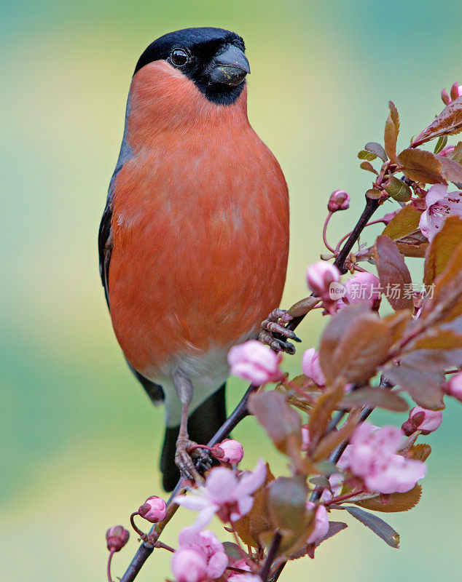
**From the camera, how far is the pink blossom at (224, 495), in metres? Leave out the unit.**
0.266

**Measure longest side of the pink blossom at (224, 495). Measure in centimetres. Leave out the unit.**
2.4

